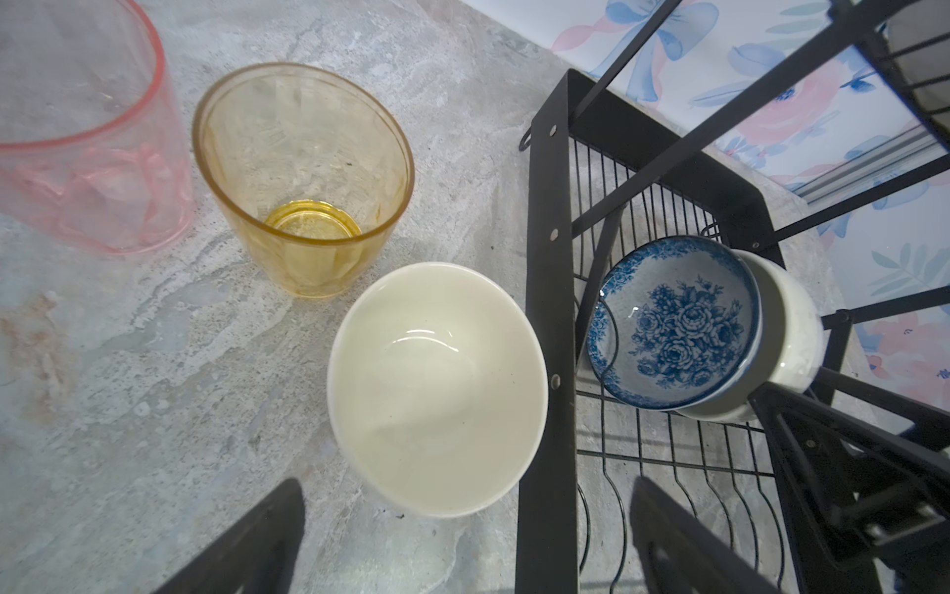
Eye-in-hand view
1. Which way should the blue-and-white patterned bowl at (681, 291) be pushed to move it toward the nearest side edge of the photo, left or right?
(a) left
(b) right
(b)
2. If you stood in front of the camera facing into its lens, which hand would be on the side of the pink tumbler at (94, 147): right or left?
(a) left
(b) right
(b)
